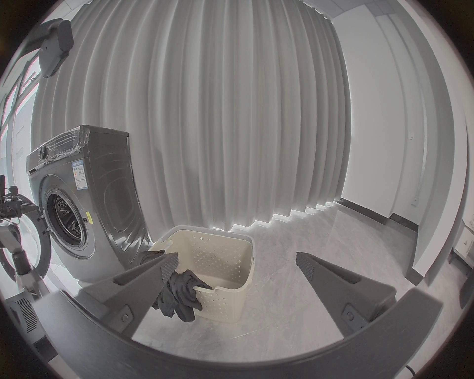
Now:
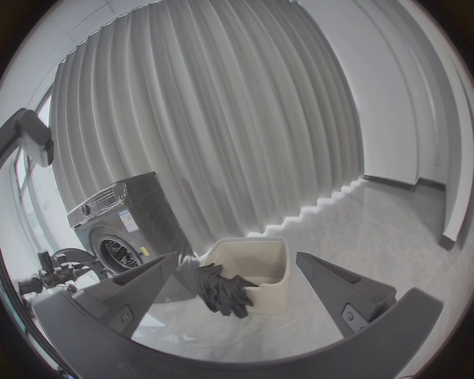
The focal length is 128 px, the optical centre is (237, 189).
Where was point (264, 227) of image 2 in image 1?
[230, 225]
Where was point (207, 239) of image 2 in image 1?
[167, 224]
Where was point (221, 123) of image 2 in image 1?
[215, 102]
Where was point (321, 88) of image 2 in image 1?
[323, 105]
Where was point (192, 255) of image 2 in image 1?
[146, 238]
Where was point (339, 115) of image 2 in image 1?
[332, 136]
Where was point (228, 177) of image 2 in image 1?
[205, 160]
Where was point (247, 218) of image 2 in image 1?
[215, 211]
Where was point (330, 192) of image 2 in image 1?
[304, 206]
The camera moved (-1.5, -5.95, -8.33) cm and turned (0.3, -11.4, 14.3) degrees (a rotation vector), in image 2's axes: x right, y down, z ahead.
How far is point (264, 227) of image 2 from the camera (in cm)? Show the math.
In image 1: (230, 225)
Lens distortion: small
Without the rotation = (230, 225) rotated by (-0.3, 11.4, -14.3) degrees = (265, 224)
Disparity in y = 224 - 227 = -3 px, too small to triangulate
Estimated depth ≈ 110.4 cm
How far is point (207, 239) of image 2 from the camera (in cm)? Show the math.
In image 1: (167, 224)
Lens distortion: too large to triangulate
Estimated depth ≈ 108.4 cm
